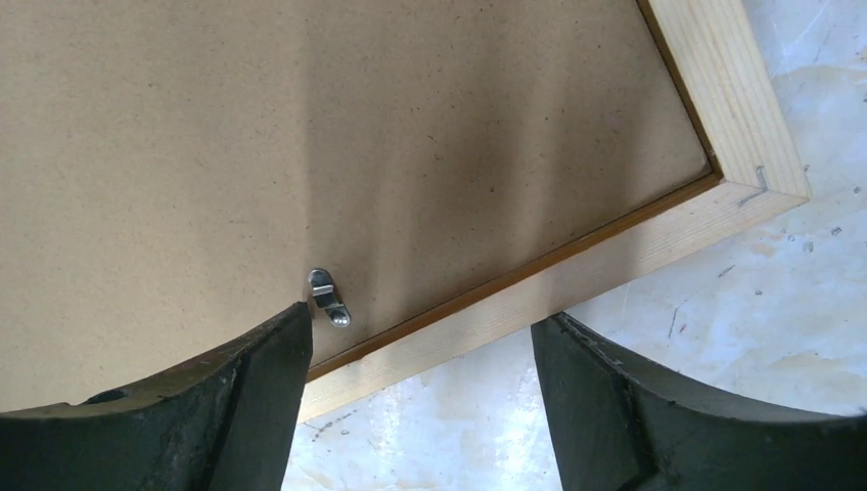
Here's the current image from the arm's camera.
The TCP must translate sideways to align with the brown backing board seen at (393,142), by 0.3 inches left.
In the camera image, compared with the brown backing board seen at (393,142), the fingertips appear lower.
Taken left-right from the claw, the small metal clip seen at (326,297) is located 1.4 inches left.
